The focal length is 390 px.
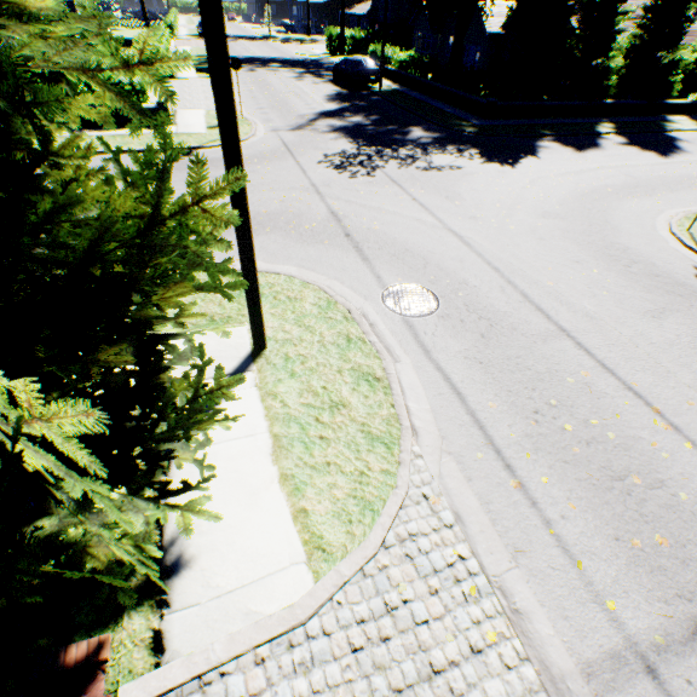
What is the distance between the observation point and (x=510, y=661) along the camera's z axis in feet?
11.3

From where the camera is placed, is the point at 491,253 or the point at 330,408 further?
the point at 491,253

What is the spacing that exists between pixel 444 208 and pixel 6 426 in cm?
1128

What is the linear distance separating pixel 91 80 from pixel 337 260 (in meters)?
6.33

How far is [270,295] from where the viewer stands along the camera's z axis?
7.32 meters

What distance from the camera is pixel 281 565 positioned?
3.91 metres

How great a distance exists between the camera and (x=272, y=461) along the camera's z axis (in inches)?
187

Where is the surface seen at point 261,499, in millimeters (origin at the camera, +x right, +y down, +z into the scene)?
(-963, 1677, 4401)

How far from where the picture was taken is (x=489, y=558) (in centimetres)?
409

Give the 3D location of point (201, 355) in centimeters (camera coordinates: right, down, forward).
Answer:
(-101, 4, 270)

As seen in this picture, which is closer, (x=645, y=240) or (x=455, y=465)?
(x=455, y=465)

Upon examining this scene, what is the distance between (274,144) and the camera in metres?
15.1

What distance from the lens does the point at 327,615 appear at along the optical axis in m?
3.65

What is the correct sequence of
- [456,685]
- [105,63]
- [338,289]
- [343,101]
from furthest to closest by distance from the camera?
[105,63], [343,101], [338,289], [456,685]

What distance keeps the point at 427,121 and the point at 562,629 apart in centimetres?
2149

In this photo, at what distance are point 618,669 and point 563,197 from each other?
12.4 metres

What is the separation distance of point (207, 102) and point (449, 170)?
1453cm

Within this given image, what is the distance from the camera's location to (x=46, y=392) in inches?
86.0

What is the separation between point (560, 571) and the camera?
13.2ft

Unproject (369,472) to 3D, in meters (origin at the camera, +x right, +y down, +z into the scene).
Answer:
(0.26, 1.48, 4.68)

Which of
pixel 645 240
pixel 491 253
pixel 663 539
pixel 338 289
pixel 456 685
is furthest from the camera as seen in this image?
pixel 645 240

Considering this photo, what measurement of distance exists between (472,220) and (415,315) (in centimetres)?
486

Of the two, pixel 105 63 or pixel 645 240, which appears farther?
pixel 105 63
